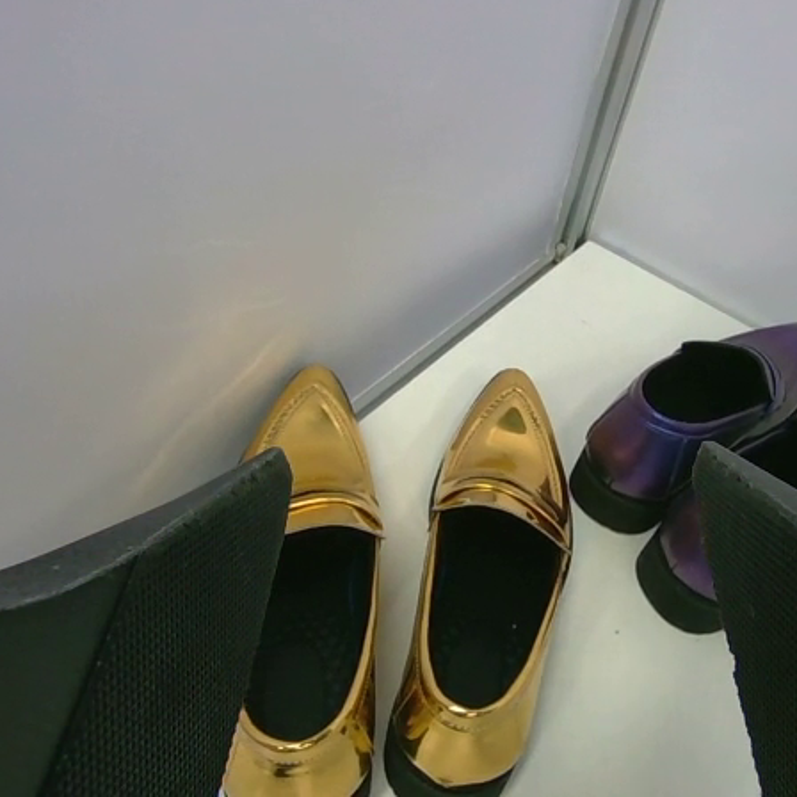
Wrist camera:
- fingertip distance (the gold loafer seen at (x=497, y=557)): 25 cm
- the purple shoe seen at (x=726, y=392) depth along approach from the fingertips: 23 cm
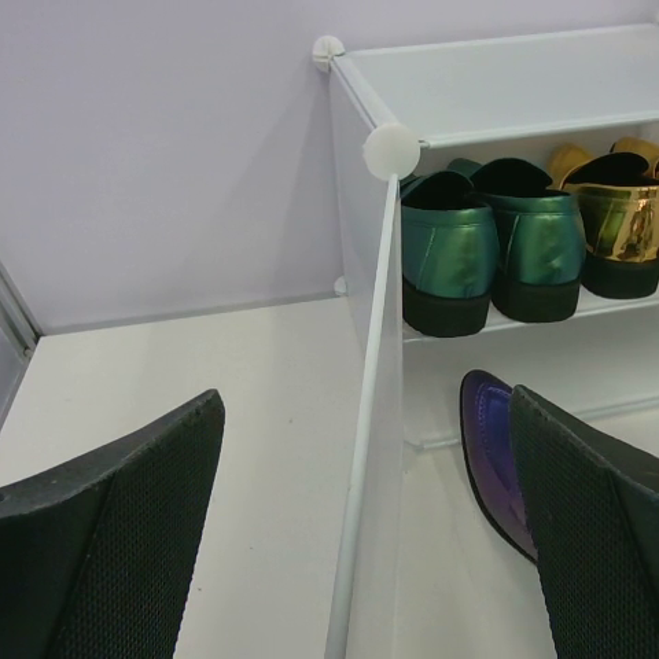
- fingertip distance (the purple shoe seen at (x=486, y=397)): 40 cm
